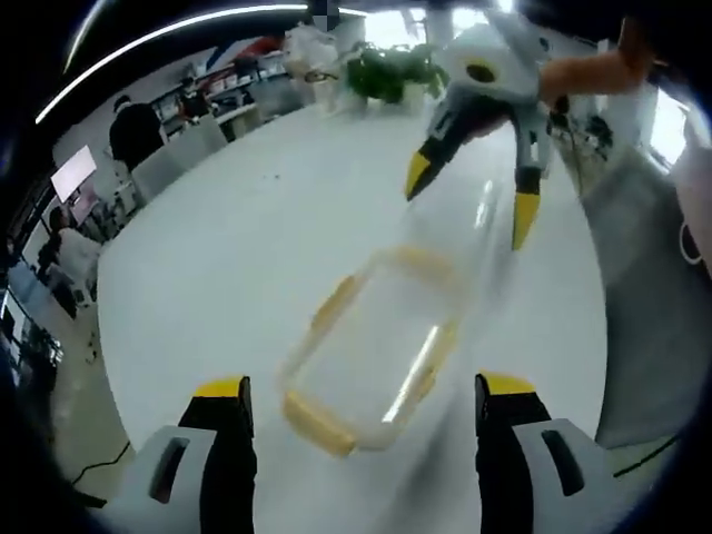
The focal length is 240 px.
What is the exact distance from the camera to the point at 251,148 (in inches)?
25.14

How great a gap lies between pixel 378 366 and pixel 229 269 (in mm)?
226

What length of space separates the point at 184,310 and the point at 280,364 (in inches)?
6.74

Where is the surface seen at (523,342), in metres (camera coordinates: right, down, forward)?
(0.149, 0.069, 0.174)

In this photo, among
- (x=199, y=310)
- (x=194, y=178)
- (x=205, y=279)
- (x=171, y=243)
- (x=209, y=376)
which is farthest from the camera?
(x=194, y=178)

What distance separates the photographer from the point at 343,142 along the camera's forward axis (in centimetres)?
51.7

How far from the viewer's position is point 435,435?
14.0 centimetres

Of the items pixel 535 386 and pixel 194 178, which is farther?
pixel 194 178

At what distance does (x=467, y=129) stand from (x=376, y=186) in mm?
194

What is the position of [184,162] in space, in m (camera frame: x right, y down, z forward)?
(-0.712, -0.416, 0.668)

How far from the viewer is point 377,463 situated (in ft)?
0.43

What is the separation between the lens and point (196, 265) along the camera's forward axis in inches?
11.60

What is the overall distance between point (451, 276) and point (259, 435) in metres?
0.24

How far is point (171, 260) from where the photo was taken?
0.32 metres

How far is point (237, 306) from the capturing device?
0.24 m

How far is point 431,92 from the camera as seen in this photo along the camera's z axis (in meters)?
0.68

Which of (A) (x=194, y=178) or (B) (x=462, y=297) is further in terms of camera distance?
(A) (x=194, y=178)

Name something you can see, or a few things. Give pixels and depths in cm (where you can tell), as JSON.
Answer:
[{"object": "clear plastic food container", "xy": [373, 350]}, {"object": "green plant", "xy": [389, 72], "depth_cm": 55.7}, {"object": "white counter", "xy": [223, 256], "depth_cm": 29.7}]
